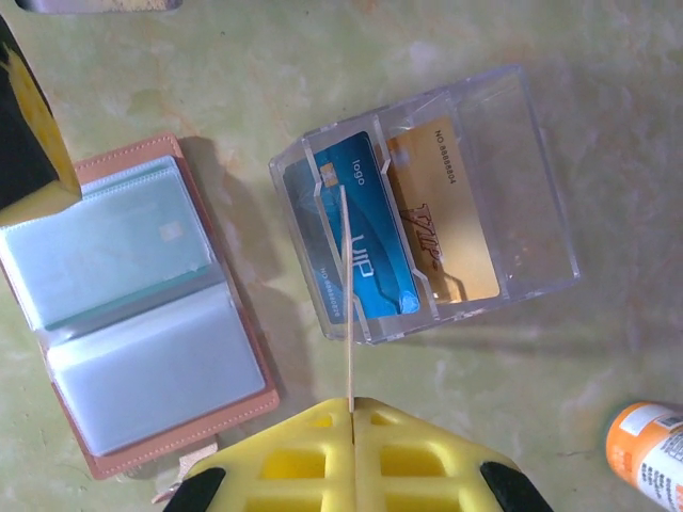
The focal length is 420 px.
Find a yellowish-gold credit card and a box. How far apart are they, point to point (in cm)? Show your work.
Yellowish-gold credit card: at (428, 176), depth: about 19.5 cm
Box: at (473, 202), depth: about 18.7 cm
Difference in the image plane: about 2.3 cm
Depth difference = 19.5 - 18.7 = 0.8 cm
Total distance = sqrt(difference in the image plane^2 + depth difference^2) = sqrt(2.3^2 + 0.8^2) = 2.4 cm
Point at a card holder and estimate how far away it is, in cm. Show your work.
Position in the image: (160, 368)
Edges: (42, 341), (225, 266)
Size in pixels = sqrt((225 - 42)^2 + (341 - 266)^2) = 198 px
True size: about 9.8 cm
Distance from the camera = focal length * true size / size in pixels = 420 * 9.8 / 198 = 20.8 cm
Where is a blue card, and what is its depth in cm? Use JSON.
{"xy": [385, 290], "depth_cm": 20.4}
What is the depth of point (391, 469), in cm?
7.0
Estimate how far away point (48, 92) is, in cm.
21.3
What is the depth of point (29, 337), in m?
0.216
